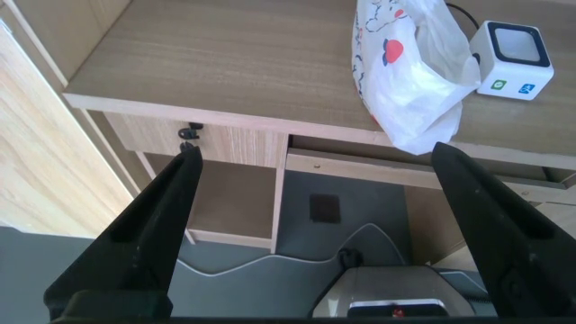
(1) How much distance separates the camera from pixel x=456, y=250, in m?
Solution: 0.809
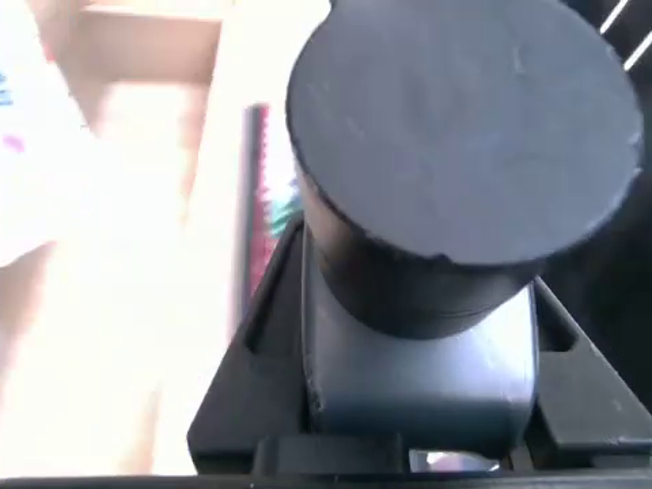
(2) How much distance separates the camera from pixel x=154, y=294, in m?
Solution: 0.642
